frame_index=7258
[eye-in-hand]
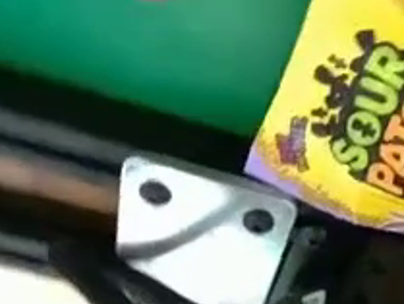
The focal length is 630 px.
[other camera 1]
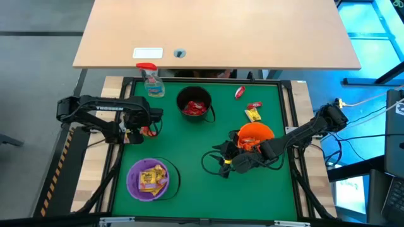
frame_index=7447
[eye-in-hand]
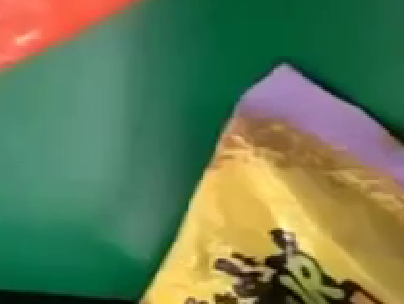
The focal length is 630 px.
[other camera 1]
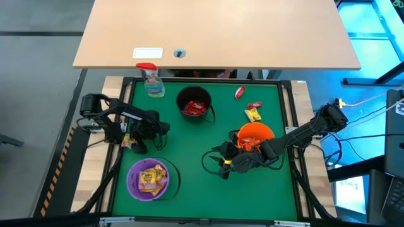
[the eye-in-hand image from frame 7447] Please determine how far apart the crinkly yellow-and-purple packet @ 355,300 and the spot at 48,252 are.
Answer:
~6.2cm.
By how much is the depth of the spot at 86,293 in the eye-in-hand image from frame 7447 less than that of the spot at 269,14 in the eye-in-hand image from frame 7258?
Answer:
2.6cm.
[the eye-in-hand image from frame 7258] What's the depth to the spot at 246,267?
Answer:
~19.7cm.
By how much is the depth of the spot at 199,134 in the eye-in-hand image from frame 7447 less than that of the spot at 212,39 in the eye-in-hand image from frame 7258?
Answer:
8.0cm.
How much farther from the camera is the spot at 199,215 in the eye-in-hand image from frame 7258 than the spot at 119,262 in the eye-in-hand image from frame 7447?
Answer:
5.9cm.
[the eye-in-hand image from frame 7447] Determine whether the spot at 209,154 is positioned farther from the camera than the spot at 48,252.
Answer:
No.
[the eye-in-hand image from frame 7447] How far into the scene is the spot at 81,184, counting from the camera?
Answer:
~10.8cm.
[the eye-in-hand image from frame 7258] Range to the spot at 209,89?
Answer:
~18.6cm.
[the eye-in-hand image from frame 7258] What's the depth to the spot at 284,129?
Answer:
~16.7cm.
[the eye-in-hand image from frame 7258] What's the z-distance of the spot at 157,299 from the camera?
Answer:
~19.6cm.
